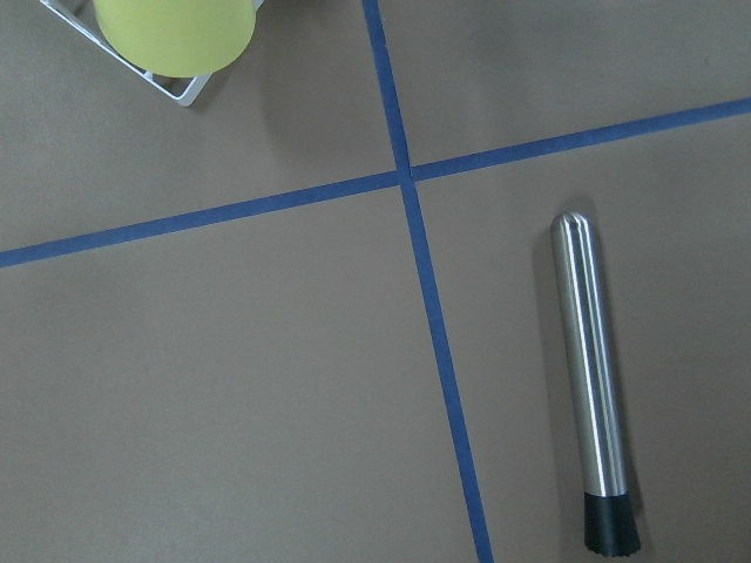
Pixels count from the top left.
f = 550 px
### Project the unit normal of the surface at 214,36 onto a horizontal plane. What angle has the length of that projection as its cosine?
About 26 degrees.

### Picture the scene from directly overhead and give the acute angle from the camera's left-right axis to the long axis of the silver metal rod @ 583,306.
About 83 degrees.

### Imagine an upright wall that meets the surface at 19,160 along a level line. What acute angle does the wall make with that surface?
About 90 degrees.

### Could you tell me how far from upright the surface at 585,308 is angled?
About 86 degrees.

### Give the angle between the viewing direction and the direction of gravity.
About 0 degrees.

